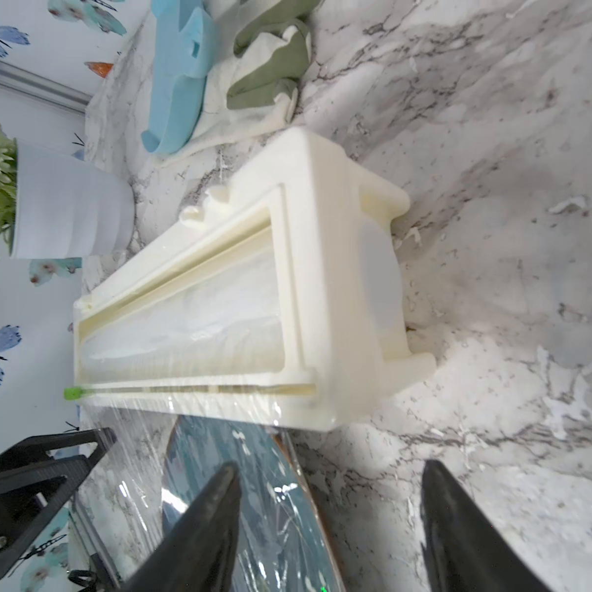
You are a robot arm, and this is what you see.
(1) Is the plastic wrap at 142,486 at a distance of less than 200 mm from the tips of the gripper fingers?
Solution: nope
